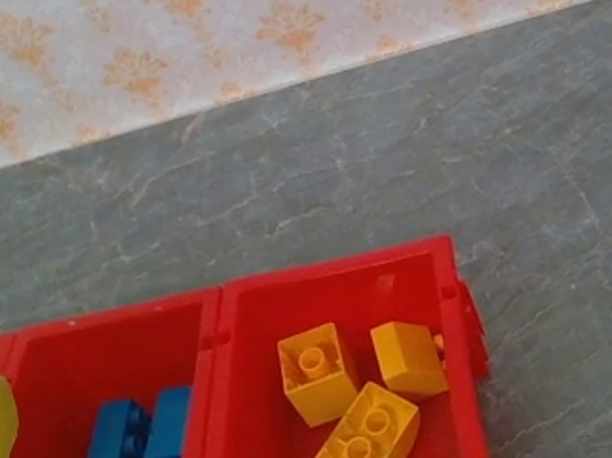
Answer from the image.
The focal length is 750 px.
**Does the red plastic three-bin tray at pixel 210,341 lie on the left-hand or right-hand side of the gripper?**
left

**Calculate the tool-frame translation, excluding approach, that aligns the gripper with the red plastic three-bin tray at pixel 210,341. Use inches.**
3.4 inches to the left / 7.0 inches down

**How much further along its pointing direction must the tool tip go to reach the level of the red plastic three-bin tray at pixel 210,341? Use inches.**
8.4 inches

